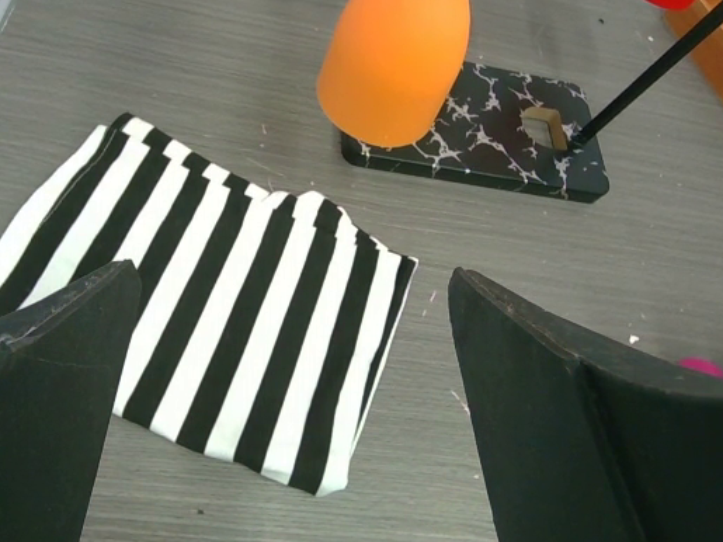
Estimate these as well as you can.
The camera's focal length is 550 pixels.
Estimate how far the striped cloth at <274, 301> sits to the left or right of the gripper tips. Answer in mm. Best guess: 18 mm to the left.
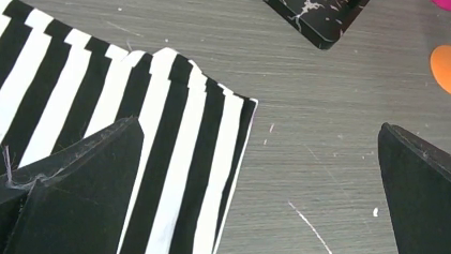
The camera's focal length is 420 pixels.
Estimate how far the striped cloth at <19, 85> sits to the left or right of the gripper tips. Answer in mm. Best guess: 205 mm to the left.
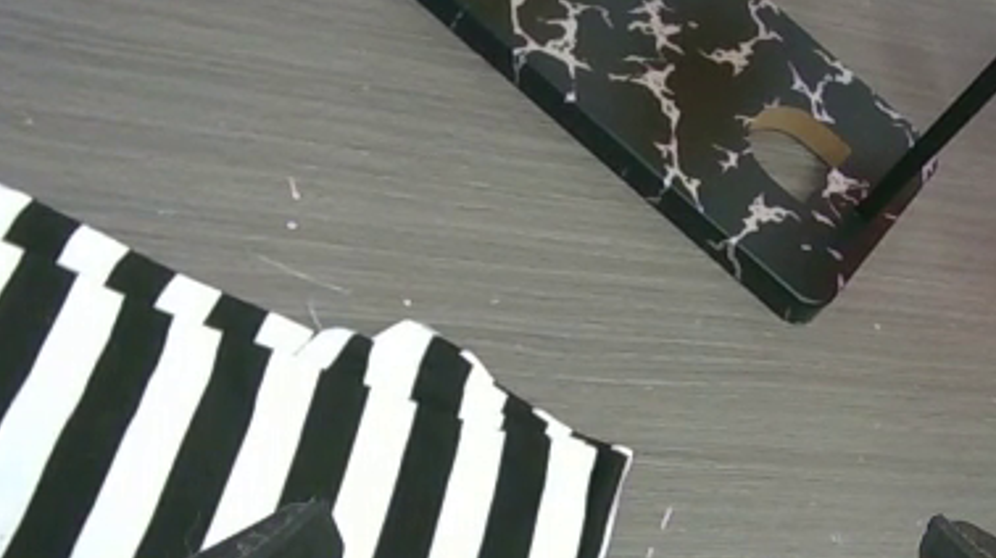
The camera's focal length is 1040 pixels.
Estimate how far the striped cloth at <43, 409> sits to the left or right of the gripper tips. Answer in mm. Best guess: 204 mm to the left.
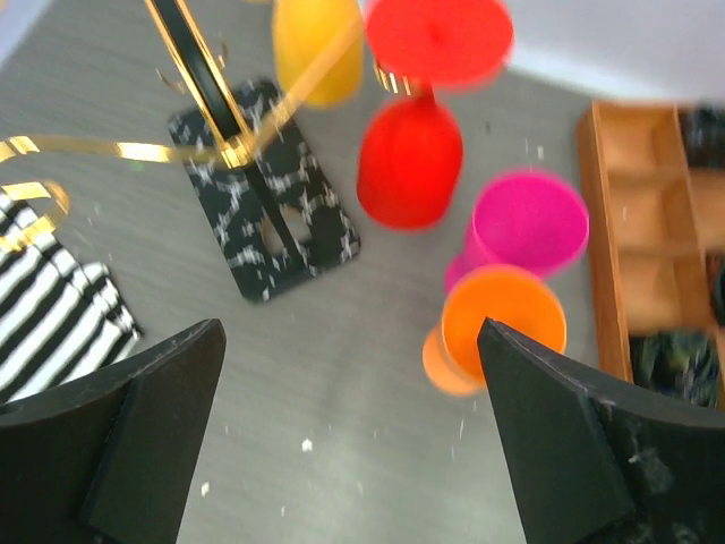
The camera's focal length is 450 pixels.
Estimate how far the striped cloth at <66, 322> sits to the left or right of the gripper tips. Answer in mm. Best guess: 309 mm to the left.
